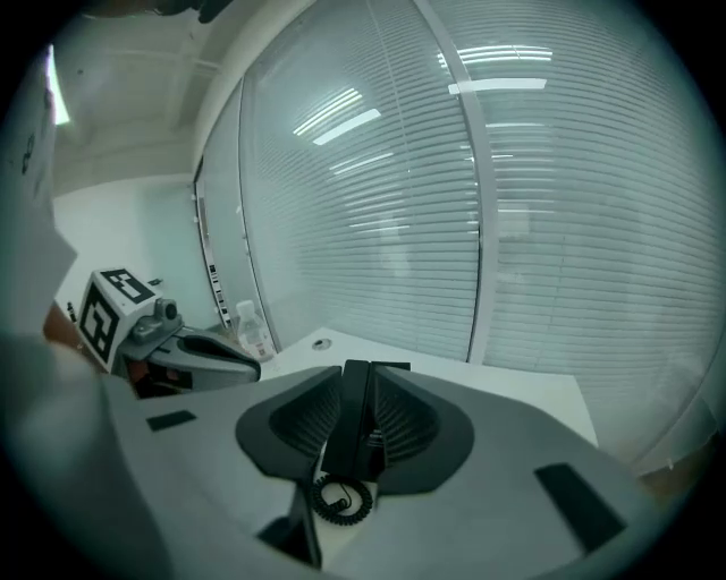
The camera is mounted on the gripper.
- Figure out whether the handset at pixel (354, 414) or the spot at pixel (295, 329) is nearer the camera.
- The handset at pixel (354, 414) is closer to the camera.
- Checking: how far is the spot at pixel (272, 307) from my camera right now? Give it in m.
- It's about 0.894 m away.
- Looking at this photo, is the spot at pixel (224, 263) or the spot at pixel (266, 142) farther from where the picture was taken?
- The spot at pixel (224, 263) is further.
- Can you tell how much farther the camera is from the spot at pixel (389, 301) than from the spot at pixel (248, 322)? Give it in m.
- Roughly 0.227 m farther from the camera.
